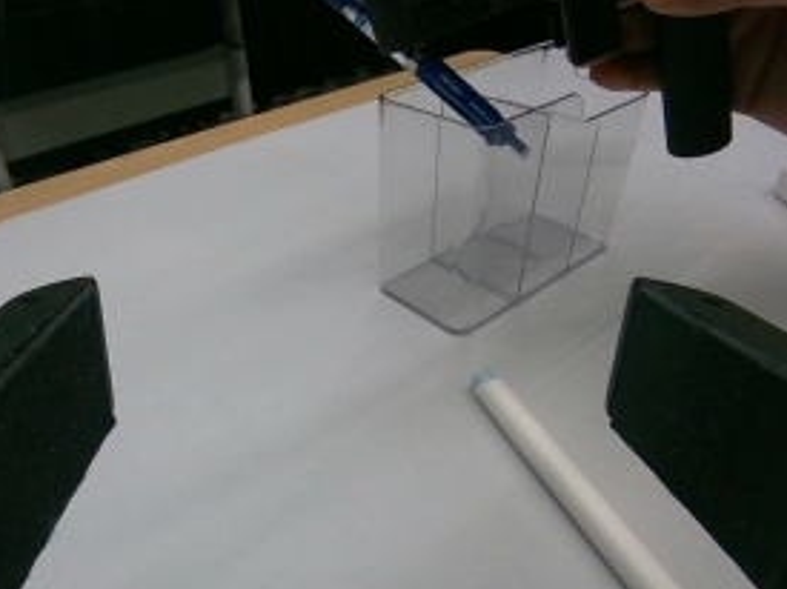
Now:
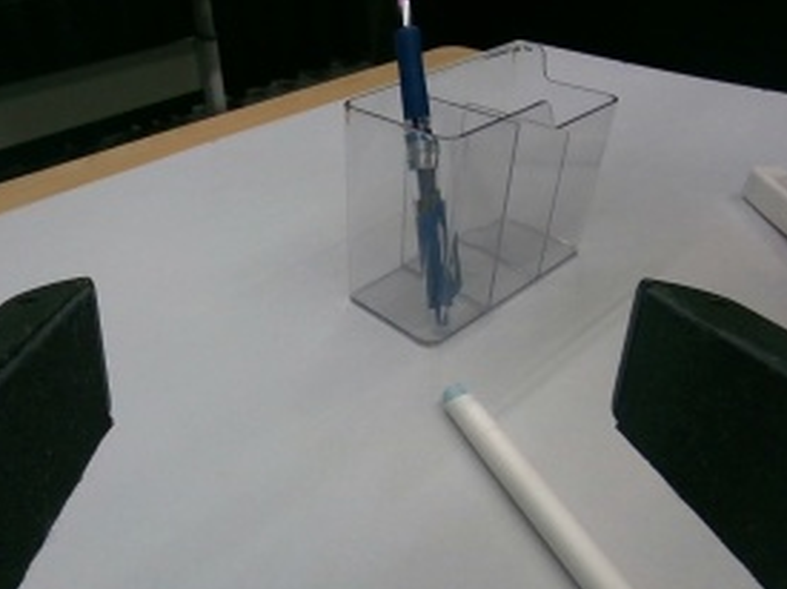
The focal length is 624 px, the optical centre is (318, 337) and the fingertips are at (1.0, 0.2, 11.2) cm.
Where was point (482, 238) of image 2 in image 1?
[510, 233]
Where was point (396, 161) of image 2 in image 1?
[427, 156]
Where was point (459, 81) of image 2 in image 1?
[489, 76]
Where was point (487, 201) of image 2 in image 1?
[516, 197]
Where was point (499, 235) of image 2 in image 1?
[528, 231]
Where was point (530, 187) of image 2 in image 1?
[559, 182]
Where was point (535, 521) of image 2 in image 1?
[564, 500]
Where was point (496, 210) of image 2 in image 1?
[525, 206]
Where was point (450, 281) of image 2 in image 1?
[479, 273]
